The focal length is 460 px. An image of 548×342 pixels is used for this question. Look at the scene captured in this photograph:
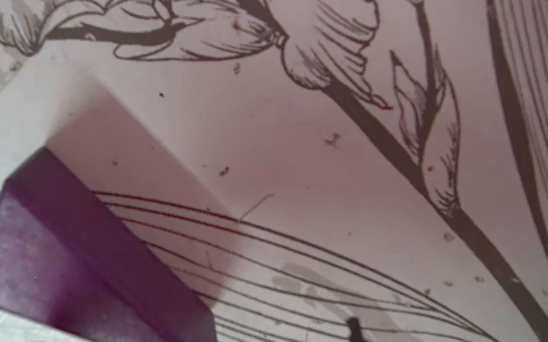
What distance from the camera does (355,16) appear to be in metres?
0.125

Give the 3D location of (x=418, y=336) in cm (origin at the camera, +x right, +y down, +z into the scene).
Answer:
(4.1, 4.4, 15.3)

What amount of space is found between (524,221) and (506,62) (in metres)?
0.044

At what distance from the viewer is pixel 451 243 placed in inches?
5.83

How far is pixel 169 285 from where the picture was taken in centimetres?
12.4

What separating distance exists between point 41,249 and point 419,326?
111 mm

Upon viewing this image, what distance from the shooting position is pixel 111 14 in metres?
0.111

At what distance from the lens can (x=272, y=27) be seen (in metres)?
0.121

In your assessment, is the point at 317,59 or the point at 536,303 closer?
the point at 317,59

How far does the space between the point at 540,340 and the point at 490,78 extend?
0.255 ft

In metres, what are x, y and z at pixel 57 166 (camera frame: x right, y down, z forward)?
(-0.056, -0.001, 0.114)

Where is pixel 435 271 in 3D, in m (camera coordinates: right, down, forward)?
(0.045, 0.026, 0.149)

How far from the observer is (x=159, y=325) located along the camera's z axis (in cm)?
10.6

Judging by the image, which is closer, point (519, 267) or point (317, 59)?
point (317, 59)

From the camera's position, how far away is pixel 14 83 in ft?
0.359

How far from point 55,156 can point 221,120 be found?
0.147 ft

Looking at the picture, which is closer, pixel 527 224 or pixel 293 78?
pixel 293 78

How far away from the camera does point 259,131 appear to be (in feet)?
0.417

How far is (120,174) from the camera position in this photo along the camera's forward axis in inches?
4.77

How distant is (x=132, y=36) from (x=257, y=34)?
0.033m

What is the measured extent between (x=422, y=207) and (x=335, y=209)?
2.5 cm
